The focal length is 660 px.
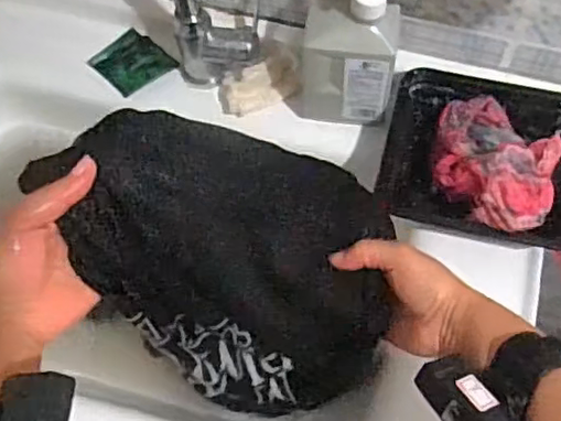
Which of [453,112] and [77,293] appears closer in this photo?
[77,293]

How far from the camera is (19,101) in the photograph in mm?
801

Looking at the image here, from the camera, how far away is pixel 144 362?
73.7cm

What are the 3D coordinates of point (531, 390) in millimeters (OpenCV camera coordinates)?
(149, 107, 389)

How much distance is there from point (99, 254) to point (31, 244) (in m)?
0.053

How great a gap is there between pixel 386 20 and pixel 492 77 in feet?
0.510

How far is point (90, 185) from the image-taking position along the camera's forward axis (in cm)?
40.0

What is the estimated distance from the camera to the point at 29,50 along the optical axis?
2.611 feet

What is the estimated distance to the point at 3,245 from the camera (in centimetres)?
38.0

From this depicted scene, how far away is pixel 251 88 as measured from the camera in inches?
28.55

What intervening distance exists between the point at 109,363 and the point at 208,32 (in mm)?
368

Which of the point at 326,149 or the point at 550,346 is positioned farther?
the point at 326,149

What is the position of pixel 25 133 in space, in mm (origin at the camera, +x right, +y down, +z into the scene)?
(-307, -93, 807)

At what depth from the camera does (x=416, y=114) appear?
683 mm

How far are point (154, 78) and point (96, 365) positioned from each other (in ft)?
1.049

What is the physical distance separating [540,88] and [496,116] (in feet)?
0.271

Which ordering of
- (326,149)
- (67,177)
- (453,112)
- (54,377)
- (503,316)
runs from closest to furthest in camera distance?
(54,377) < (67,177) < (503,316) < (453,112) < (326,149)

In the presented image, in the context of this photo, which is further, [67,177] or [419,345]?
[419,345]

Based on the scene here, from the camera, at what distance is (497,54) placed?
27.22 inches

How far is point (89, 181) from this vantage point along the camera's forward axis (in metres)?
0.400

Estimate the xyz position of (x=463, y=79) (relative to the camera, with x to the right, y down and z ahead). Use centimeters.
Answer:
(19.4, -13.9, 69.2)

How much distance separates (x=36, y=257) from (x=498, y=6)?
0.486 m

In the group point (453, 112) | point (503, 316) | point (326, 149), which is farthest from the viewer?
point (326, 149)
